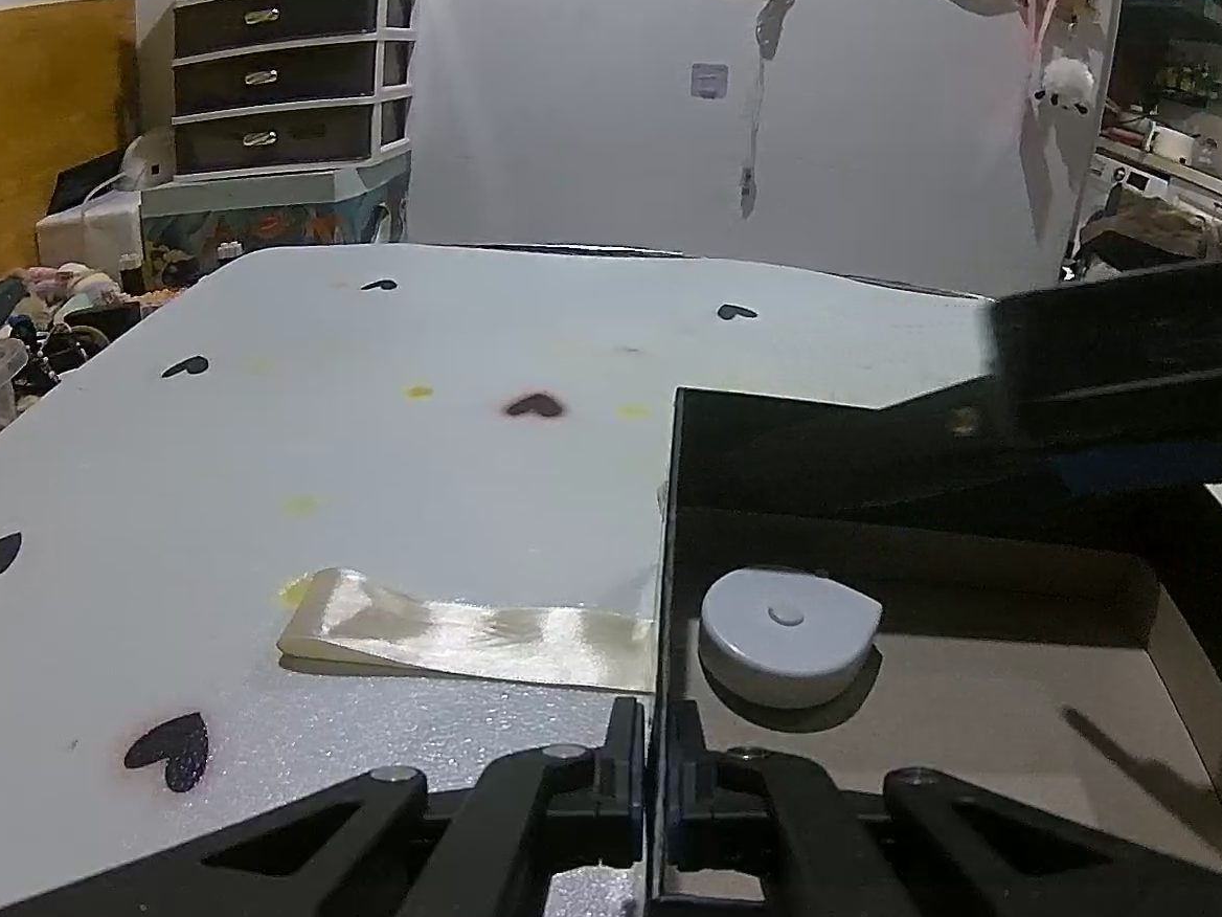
What gripper opening do I need for the grey round tape measure near (787, 630), in cm? A rough figure will do. Just the number. 6
Depth-wise, the grey round tape measure near (787, 630) or the table near (294, 452): which comes first? grey round tape measure
How far away does the black open box near (995, 681) sit from the point where this was shot, in cm? A rough figure will do. Just the number. 25
